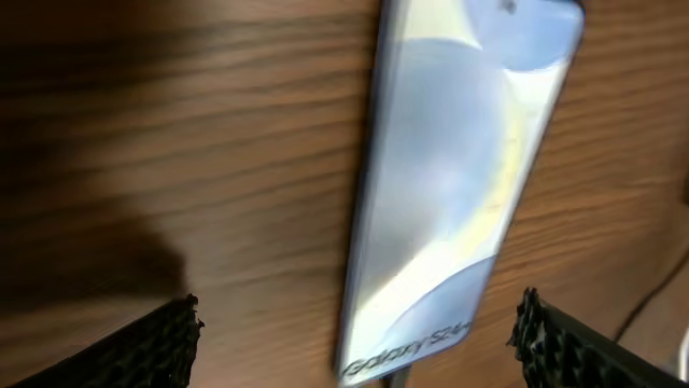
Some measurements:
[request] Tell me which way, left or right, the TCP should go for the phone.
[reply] right
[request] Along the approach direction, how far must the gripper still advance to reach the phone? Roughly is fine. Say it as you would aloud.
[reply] forty millimetres
